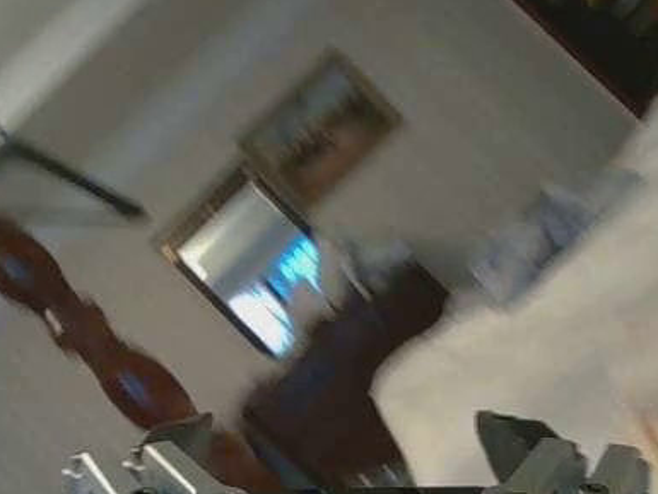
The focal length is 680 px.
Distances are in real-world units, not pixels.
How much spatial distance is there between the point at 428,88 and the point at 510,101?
0.48 m

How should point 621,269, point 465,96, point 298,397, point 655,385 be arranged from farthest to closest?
point 465,96
point 298,397
point 621,269
point 655,385

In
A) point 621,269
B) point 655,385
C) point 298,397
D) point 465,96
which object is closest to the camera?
point 655,385

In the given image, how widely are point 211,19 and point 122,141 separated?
2.816 ft

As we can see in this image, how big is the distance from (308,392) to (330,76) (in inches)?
73.62

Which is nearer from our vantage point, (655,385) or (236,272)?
(655,385)

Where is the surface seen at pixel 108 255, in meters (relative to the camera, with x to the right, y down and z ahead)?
(-1.293, 0.052, 3.918)

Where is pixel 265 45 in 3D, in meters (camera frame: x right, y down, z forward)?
(-0.377, -1.199, 4.055)

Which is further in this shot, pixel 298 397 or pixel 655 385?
pixel 298 397

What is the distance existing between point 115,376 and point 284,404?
2.56m

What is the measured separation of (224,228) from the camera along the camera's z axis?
12.746 feet

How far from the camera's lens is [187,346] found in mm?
3853

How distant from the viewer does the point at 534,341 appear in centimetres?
97.5

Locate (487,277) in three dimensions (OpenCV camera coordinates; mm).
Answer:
(347, 68, 1481)

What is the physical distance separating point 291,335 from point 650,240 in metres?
3.00

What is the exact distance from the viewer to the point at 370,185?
3.96 meters

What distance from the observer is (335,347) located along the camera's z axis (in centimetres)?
334.5

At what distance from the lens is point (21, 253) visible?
2.781 feet

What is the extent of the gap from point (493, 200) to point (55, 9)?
2480 mm

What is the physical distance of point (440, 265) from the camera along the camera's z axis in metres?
3.89

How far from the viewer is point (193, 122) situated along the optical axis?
13.136 feet

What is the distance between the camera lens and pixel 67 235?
3931 millimetres

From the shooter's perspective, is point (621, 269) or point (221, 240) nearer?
point (621, 269)
